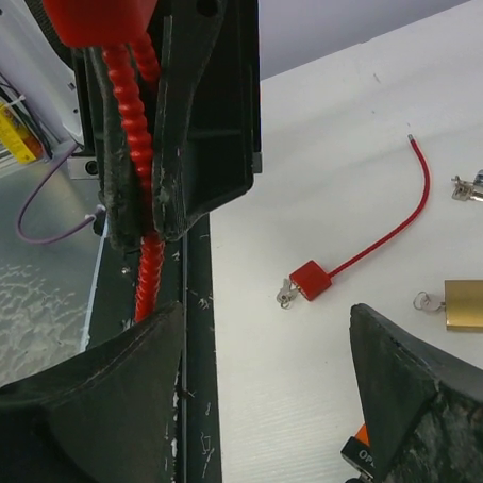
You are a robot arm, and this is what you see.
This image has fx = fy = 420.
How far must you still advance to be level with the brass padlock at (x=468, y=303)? About 0.121 m along the axis.
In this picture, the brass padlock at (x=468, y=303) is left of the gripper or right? I'm going with right.
